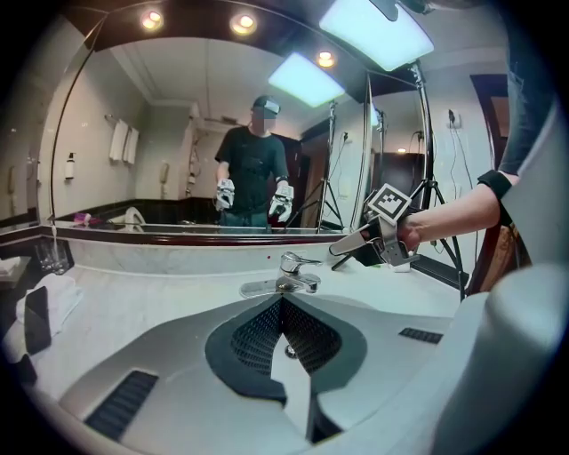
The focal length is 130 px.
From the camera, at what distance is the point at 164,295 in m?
0.254

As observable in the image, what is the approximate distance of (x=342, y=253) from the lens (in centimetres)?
26.8

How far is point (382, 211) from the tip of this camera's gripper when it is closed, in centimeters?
23.0

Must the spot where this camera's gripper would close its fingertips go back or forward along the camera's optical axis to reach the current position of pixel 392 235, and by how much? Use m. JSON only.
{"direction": "forward", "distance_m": 0.091}

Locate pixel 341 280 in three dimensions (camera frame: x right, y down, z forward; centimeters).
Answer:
(23.0, 20.1, 45.0)

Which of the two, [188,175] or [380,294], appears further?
[188,175]

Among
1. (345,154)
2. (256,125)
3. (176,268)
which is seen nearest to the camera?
(176,268)

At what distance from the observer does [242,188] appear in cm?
95.3

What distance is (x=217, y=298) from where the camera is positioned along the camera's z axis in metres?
0.300

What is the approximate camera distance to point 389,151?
68.8 centimetres

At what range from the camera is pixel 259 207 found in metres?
1.057

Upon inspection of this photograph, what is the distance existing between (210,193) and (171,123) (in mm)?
1071

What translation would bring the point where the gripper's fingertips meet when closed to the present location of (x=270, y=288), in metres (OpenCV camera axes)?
(-0.034, 0.129, 0.262)

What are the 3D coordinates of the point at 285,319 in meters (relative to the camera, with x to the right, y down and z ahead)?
(0.005, 0.076, 0.096)

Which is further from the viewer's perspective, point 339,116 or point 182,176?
point 182,176

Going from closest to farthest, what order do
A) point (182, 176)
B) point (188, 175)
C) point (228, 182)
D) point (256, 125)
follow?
point (228, 182) < point (256, 125) < point (182, 176) < point (188, 175)

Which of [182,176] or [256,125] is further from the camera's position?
[182,176]

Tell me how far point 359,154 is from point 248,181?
0.867m

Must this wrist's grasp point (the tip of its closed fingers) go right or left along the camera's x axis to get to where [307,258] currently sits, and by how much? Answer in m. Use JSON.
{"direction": "right", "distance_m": 0.104}

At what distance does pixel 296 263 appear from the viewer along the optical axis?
0.349 m

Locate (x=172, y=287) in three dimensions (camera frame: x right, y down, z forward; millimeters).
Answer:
(-292, 167, 287)

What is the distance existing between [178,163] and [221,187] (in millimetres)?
1132

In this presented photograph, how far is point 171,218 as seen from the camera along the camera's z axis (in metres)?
1.344

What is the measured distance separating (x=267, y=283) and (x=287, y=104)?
5.919 feet

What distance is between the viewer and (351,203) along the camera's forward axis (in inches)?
36.94

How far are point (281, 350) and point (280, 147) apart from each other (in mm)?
1126

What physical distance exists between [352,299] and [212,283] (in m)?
0.420
